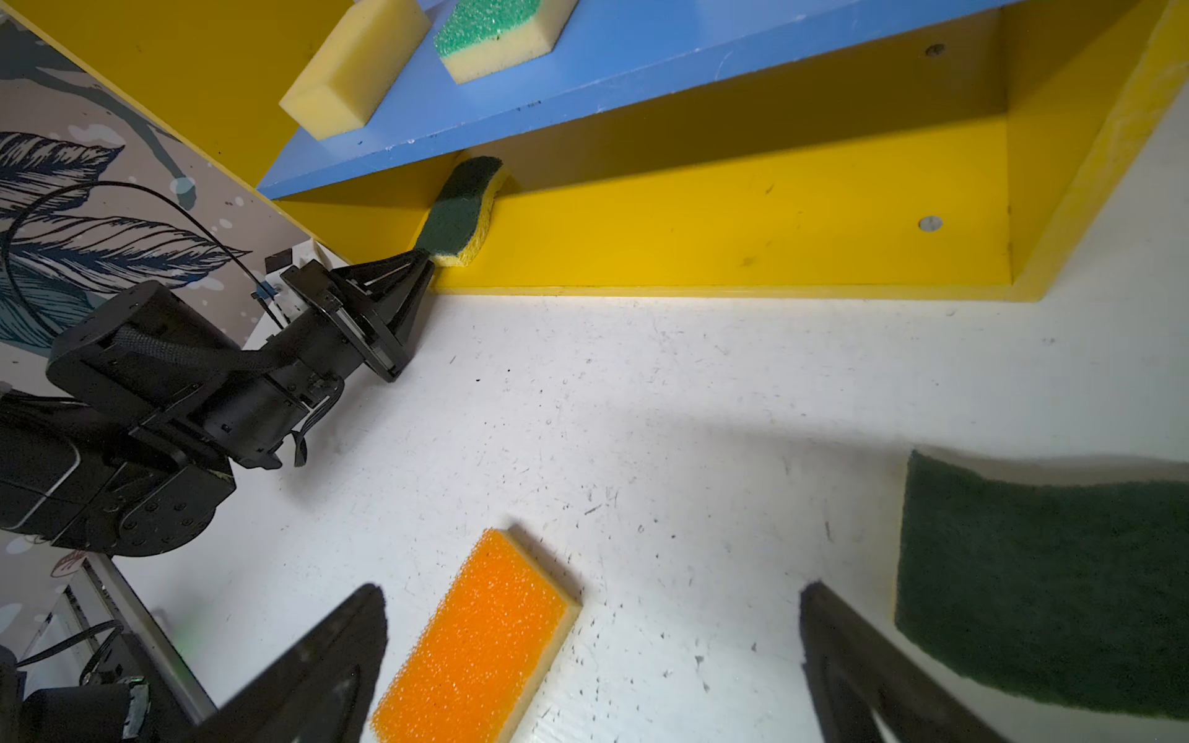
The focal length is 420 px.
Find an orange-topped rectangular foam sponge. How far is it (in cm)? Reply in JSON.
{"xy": [468, 679], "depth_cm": 21.5}
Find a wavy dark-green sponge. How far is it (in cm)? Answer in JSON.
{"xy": [1042, 584], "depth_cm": 13.8}
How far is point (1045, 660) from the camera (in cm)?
13.1
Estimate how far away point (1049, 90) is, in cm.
16.9
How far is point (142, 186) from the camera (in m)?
0.55
